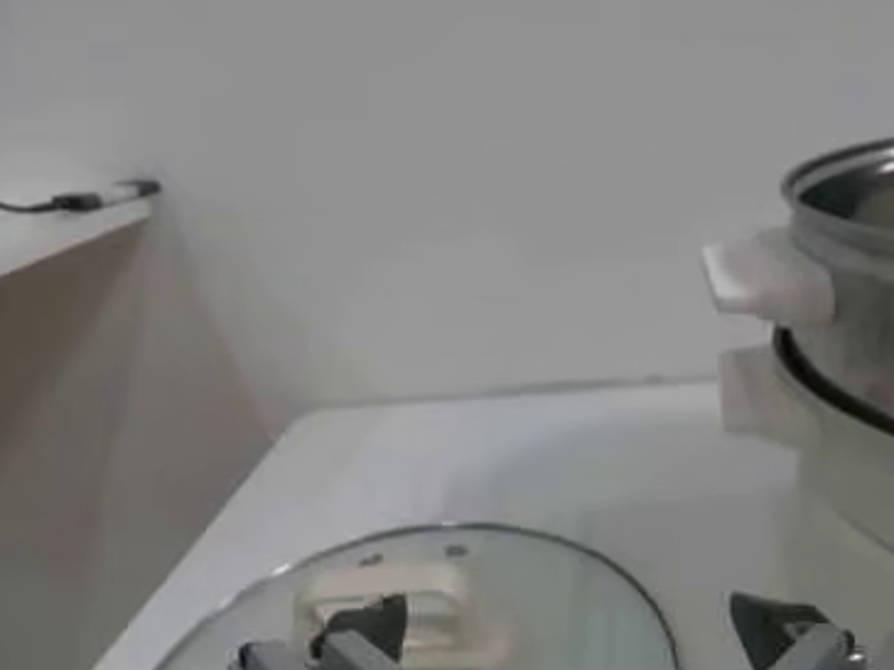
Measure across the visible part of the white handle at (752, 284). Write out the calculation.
Physical span: about 4.3 cm
Opposite edges: (712, 293), (825, 270)
Span in the image = sqrt((825 - 712)^2 + (293 - 270)^2) = 115 px
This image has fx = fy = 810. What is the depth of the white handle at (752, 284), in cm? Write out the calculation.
Depth = focal length * physical span / span in the image = 810 * 4.3 / 115 = 30.3 cm
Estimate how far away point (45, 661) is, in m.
0.924
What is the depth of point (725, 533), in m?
0.503
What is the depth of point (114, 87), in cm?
65.8
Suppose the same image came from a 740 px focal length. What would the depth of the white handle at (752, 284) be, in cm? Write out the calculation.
Depth = focal length * physical span / span in the image = 740 * 4.3 / 115 = 27.7 cm
